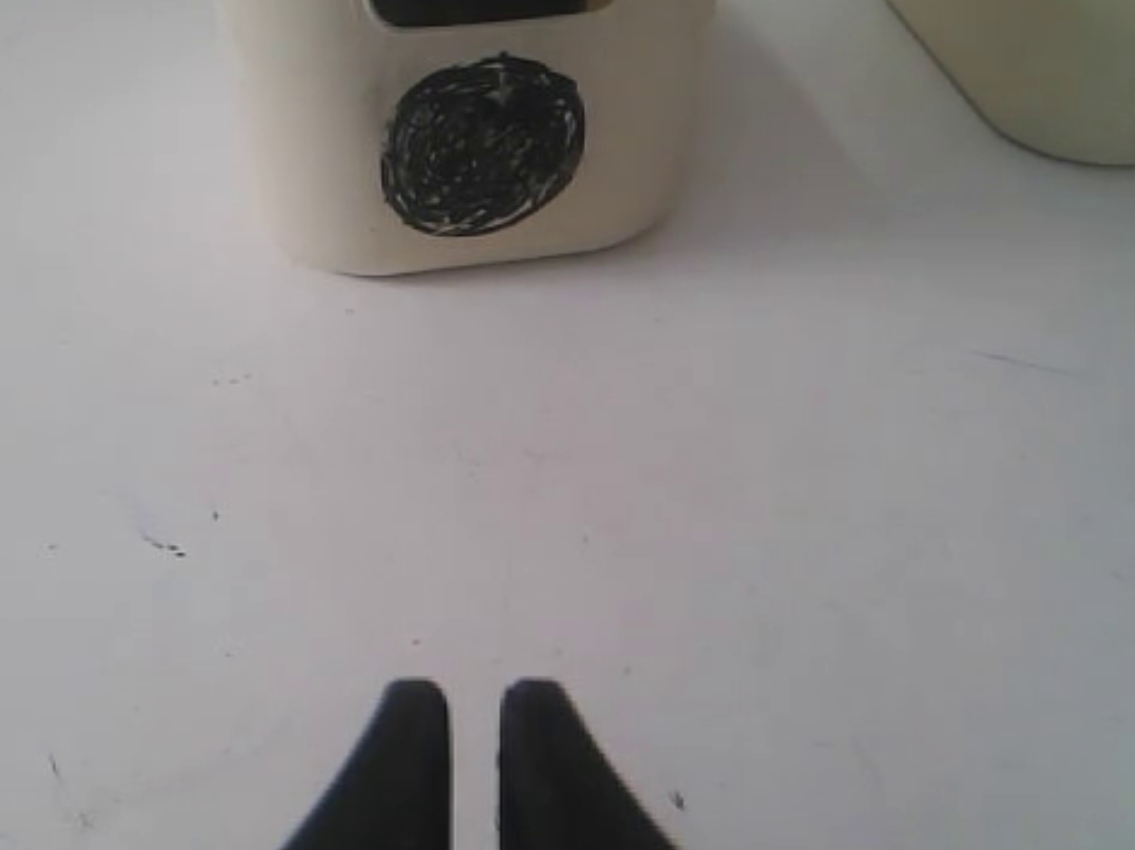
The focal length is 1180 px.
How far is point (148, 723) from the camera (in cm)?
27.6
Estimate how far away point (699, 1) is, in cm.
36.2
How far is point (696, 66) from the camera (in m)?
0.385
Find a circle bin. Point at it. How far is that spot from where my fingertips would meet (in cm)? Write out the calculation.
Where the fingertips would meet: pixel (473, 765), depth ≈ 12.0 cm
Circle bin: pixel (469, 92), depth ≈ 36.0 cm
Forward = object depth - fingertip depth = 36.0 - 12.0 = 24.0 cm
Right of the fingertips ≈ 0.2 cm
Down from the fingertips ≈ -13.9 cm
Distance = √(forward² + right² + down²) = √(24.0² + 0.2² + (-13.9)²) = 27.7 cm
